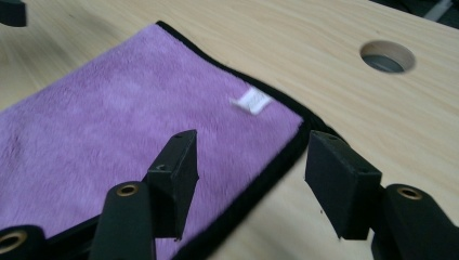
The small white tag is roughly 2.1 cm across.
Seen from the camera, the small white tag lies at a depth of 18.7 cm.
